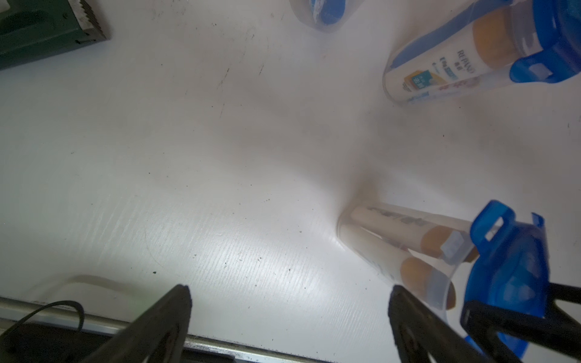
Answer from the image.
right shift needed to reach the blue lid @ (x=509, y=275)?
yes
If the hand keeps moving straight where it points, how far until the fingertips are level with the blue lid @ (x=509, y=275)? In cm, please.
approximately 2.2 cm
